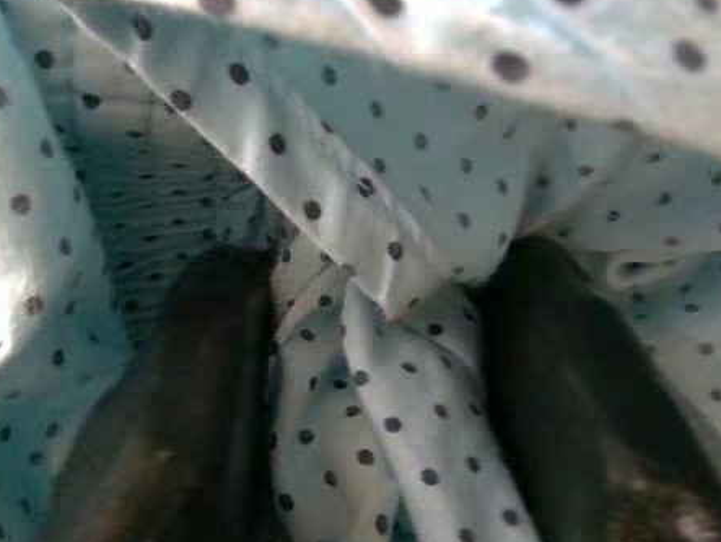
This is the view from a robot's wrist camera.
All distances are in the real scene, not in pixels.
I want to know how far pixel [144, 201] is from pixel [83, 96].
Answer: 1.8cm.
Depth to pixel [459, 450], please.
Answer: 6.9cm.
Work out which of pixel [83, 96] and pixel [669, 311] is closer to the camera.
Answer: Pixel [83, 96].
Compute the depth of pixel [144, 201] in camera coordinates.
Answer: 8.3cm.
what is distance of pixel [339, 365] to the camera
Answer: 7.4cm.
